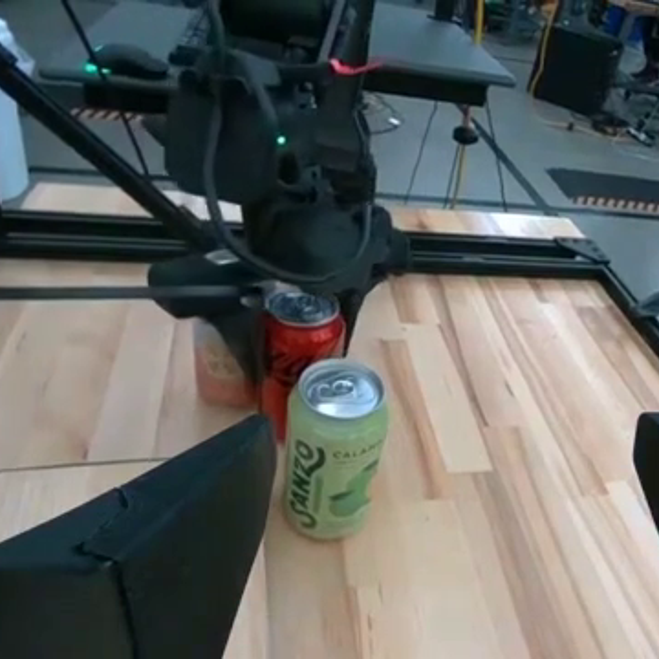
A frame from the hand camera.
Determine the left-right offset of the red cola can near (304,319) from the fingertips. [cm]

left: 9

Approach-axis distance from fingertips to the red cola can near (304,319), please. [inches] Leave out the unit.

12

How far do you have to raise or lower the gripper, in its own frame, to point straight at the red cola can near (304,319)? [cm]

down: 8

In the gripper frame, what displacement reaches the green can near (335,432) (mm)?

left: 55, then down: 126, then forward: 219

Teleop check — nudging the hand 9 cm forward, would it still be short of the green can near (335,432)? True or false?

True

